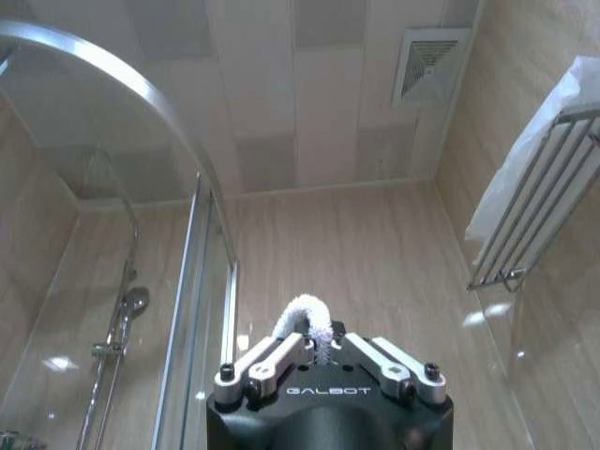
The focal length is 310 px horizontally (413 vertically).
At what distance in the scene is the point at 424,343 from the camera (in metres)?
1.201

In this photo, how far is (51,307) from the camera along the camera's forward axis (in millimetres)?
1268

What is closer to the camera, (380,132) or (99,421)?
(99,421)

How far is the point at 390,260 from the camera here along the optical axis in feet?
4.534

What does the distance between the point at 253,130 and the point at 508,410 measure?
1280 mm

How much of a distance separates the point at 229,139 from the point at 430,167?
101.1cm

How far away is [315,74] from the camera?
123.1 cm

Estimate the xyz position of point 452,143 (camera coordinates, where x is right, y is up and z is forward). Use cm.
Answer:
(67.9, 28.9, 139.0)

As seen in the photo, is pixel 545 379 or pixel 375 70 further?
pixel 375 70

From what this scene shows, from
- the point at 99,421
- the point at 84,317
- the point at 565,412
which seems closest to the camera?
the point at 565,412

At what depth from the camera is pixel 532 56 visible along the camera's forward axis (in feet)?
3.002

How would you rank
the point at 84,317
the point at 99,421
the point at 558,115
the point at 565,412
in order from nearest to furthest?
the point at 558,115, the point at 565,412, the point at 99,421, the point at 84,317

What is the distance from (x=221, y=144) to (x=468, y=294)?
3.894 ft

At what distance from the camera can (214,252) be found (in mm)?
1085

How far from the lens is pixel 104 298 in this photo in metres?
1.285

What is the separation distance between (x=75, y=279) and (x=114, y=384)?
17.45 inches

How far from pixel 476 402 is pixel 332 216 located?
821mm

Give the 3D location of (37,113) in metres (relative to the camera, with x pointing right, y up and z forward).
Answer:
(-1.055, 0.336, 1.186)

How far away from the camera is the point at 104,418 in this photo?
3.542 feet

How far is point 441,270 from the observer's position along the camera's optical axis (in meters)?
1.347

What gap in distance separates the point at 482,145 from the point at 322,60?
672 mm

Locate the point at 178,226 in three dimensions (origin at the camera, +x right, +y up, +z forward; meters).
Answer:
(-0.606, 0.006, 1.456)

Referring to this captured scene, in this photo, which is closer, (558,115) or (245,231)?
(558,115)
